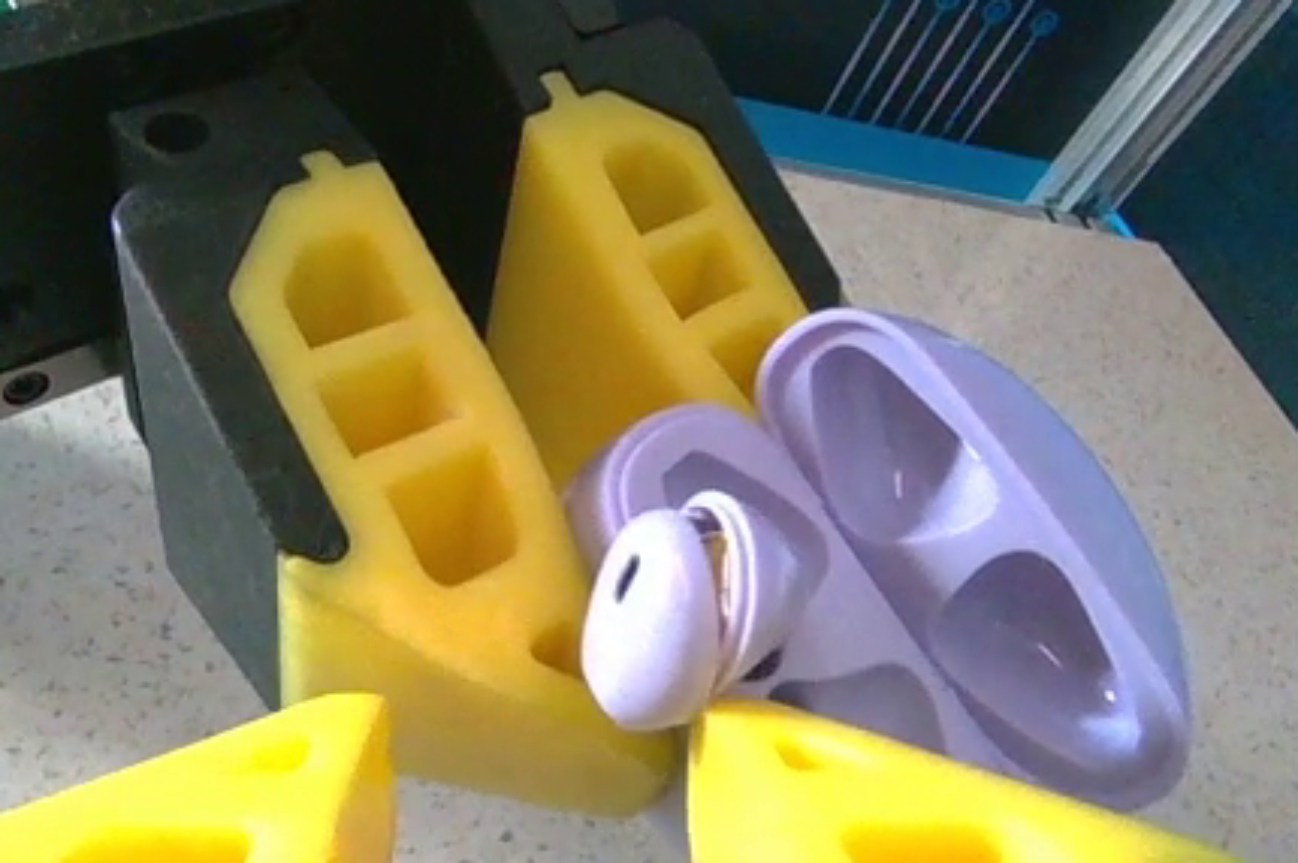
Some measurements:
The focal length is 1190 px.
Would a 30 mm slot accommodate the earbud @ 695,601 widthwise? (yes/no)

Yes

